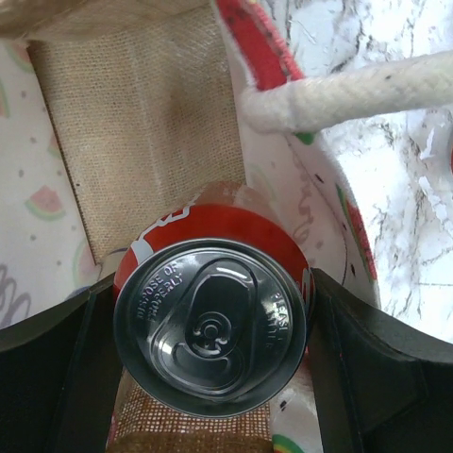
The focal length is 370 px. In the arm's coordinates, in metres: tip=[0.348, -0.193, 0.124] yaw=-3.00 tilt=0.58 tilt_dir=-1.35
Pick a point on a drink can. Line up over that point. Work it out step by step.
Drink can: at (213, 283)
Going straight down, the gripper lands at: (219, 277)
Gap right in the image ~ 0.003 m
Gap up in the image ~ 0.019 m
Image right, in the arm's axes = (cos(yaw), sin(yaw)) = (cos(-3.00), sin(-3.00)) = (-0.990, -0.141)
Image up, in the arm's axes = (-sin(yaw), cos(yaw)) = (0.141, -0.990)
Move = gap right * image right + gap up * image up = 0.003 * (-0.990, -0.141) + 0.019 * (0.141, -0.990) = (0.000, -0.019) m
New position = tip + move = (0.348, -0.193) + (0.000, -0.019) = (0.348, -0.212) m
Distance to move = sqrt(0.000**2 + (-0.019)**2) = 0.019 m
Lined up before the move (within 0.02 m)? 0.019 < 0.02, so yes
